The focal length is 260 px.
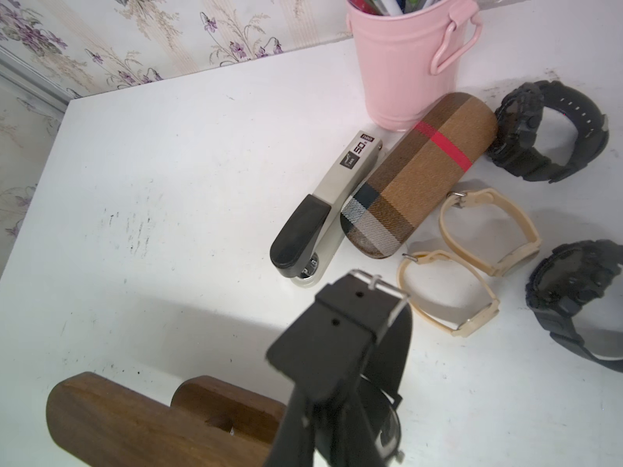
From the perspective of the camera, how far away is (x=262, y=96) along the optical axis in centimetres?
35.3

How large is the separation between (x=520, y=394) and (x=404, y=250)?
0.127 metres

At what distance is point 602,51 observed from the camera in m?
0.226

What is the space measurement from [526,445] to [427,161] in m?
0.203

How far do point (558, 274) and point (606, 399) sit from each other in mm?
86

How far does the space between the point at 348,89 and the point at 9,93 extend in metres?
0.625

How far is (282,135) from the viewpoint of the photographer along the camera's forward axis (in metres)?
0.323

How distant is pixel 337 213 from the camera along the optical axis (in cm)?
23.6

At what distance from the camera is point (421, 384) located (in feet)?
0.680

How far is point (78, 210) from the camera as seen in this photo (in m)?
0.421

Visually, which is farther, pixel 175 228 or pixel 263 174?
pixel 175 228

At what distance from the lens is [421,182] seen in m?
0.214

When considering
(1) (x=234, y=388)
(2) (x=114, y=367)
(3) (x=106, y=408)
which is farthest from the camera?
(2) (x=114, y=367)

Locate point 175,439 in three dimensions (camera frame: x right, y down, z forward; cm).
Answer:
(-8.6, 12.2, 17.0)

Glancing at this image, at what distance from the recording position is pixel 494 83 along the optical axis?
25.1 cm

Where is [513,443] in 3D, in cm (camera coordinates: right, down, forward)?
(14.2, 13.7, 17.9)

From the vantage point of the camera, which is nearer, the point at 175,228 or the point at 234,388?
the point at 234,388

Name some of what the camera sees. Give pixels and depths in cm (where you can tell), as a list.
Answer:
- stapler (324, 214): 21.6 cm
- black watch (352, 319)
- tan plaid case (417, 173): 21.5 cm
- pink pen bucket (405, 60): 19.5 cm
